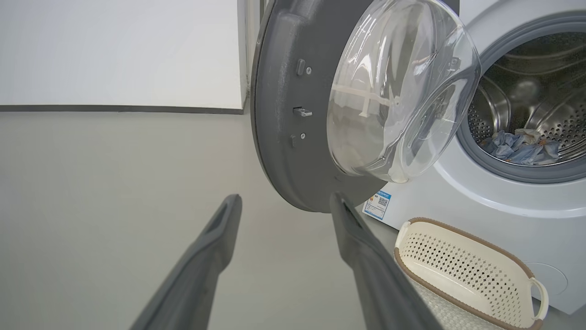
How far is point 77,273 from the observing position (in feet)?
1.667

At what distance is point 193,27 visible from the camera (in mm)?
1242

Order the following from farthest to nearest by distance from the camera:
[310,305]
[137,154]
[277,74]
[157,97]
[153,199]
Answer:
[157,97], [137,154], [153,199], [310,305], [277,74]

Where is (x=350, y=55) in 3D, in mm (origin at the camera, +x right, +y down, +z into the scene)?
(70, -125, 263)

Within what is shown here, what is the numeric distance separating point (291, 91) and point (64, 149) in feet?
4.225

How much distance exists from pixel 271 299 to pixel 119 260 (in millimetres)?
398

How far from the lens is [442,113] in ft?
1.030

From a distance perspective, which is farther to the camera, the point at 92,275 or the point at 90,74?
the point at 90,74

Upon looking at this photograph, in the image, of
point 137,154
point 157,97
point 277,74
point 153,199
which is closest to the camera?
point 277,74

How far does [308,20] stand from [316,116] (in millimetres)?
103

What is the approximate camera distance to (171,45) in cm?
126.4

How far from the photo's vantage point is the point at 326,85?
0.264 meters

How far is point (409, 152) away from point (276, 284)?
435 millimetres

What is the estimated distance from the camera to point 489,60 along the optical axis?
43.1 centimetres

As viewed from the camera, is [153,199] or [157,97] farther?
[157,97]

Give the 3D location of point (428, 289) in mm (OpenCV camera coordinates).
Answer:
(258, 243, 413)

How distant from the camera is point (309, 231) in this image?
69.6 centimetres

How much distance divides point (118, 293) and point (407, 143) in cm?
65.4

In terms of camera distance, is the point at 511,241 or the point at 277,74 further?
the point at 511,241

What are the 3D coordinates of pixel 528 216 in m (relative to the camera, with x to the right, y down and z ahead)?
(0.533, 0.125, 0.476)

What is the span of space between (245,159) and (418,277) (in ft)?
2.676

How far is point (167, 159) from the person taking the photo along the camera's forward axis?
996 millimetres

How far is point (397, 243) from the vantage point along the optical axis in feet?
1.655
